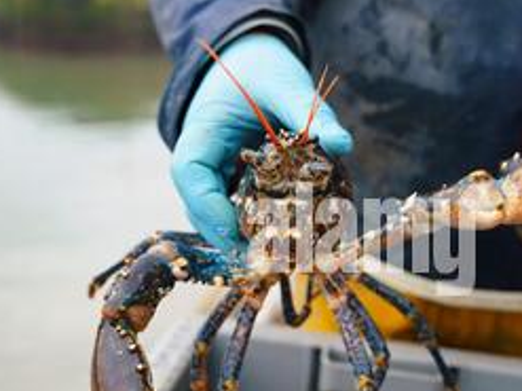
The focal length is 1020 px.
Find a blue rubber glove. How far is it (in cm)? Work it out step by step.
Pixel: (241, 127)
Endpoints: (191, 220), (288, 47)
Size in the image = √((288 − 191)² + (220 − 47)²) = 198 px
Actual size ≈ 12.3 cm
Distance = focal length × actual size / size in the image = 1020 × 12.3 / 198 = 63.4 cm
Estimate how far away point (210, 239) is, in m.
0.617
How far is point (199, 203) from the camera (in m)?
0.615
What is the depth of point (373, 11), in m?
0.777
